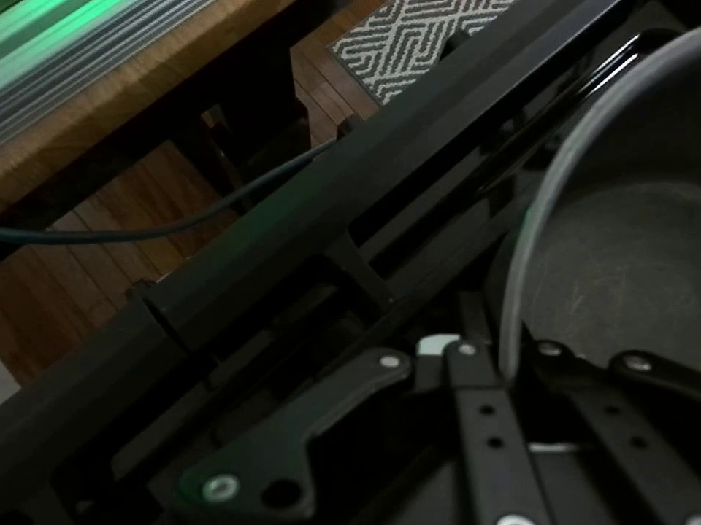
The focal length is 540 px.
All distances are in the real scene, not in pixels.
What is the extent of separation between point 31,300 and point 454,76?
3.927 ft

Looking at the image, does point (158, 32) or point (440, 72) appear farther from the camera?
point (158, 32)

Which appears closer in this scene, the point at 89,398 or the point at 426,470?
the point at 426,470

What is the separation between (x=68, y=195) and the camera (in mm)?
394

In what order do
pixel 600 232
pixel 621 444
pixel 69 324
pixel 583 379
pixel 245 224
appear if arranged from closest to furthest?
pixel 621 444 → pixel 583 379 → pixel 600 232 → pixel 245 224 → pixel 69 324

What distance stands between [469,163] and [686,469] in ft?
0.686

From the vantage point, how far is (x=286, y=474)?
8.9 centimetres

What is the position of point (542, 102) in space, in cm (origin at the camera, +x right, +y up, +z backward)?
(10.2, 8.5, -27.9)

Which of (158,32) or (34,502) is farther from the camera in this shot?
(158,32)

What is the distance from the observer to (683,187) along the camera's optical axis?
18.9 centimetres

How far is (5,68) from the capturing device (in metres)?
0.303

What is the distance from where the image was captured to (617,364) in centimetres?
11.8

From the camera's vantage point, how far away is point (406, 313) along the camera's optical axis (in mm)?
223

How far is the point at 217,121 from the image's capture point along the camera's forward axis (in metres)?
0.546

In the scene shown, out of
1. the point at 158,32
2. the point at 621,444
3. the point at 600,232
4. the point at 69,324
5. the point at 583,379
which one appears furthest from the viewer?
the point at 69,324

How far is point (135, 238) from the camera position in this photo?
393 millimetres

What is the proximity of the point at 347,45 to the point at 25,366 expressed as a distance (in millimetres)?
1031

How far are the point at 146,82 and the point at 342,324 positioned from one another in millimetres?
218

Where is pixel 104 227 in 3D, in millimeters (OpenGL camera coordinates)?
(-543, 77, -1228)

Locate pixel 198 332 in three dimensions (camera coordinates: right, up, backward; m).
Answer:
(-0.061, -0.028, -0.221)

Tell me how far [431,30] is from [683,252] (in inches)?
51.26

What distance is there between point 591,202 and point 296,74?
1.244 metres

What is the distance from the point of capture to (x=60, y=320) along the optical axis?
1185 millimetres
